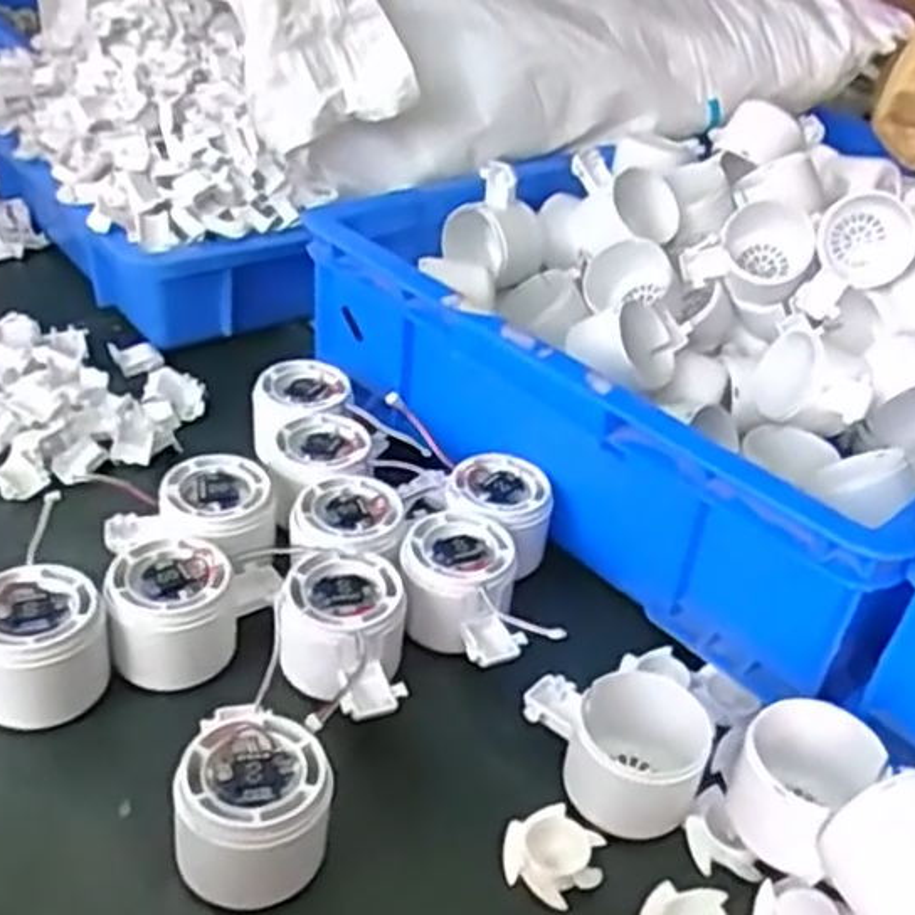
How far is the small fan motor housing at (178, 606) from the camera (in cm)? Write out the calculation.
Edges: (169, 538), (169, 692)
True span ~ 7.3 cm
Span in the image = 692 - 538 = 154 px
Focal length ~ 1060 px
Depth = focal length * true span / span in the image = 1060 * 7.3 / 154 = 50.2 cm
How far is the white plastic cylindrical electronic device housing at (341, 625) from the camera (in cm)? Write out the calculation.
Edges: (356, 552), (356, 721)
True span ~ 8.0 cm
Span in the image = 721 - 552 = 169 px
Depth = focal length * true span / span in the image = 1060 * 8.0 / 169 = 50.2 cm
